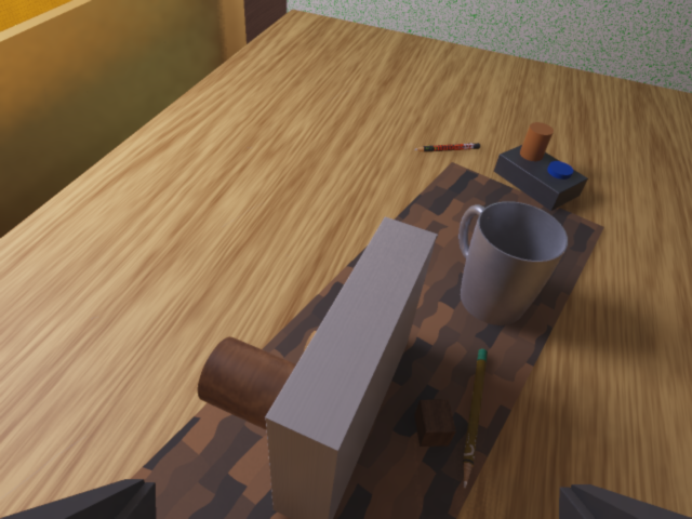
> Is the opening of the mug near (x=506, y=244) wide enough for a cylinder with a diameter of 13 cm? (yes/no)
No.
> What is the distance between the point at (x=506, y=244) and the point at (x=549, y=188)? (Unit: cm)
Approximately 16 cm.
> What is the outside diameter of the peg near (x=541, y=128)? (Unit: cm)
Approximately 3 cm.
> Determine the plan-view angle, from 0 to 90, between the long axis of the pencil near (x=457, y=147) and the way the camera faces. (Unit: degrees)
Approximately 74 degrees.
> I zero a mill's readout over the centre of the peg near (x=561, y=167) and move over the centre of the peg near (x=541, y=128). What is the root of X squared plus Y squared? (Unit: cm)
Approximately 5 cm.
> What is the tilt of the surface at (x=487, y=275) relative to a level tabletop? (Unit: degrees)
Approximately 87 degrees.
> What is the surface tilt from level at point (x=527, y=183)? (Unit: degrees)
Approximately 90 degrees.
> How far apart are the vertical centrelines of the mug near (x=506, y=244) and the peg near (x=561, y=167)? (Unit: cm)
Approximately 23 cm.
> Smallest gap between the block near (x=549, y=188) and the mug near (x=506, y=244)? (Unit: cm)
Approximately 15 cm.
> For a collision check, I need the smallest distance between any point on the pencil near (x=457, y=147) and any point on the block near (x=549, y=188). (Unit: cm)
Approximately 5 cm.
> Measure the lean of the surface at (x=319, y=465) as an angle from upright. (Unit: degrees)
Approximately 0 degrees.
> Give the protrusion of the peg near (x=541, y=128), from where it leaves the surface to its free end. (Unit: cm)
Approximately 4 cm.
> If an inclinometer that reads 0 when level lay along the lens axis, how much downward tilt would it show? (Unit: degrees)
Approximately 45 degrees.
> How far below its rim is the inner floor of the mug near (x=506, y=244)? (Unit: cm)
Approximately 9 cm.
